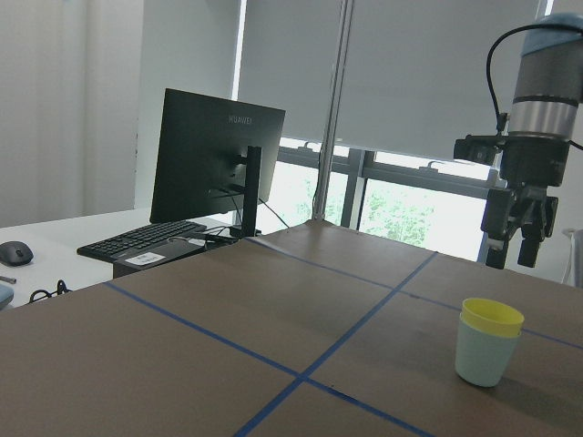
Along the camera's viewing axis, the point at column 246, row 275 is 0.720 m out.
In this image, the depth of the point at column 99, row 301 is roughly 0.579 m.
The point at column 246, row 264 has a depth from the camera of 0.762 m.
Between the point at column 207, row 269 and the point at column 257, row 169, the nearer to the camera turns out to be the point at column 207, row 269.
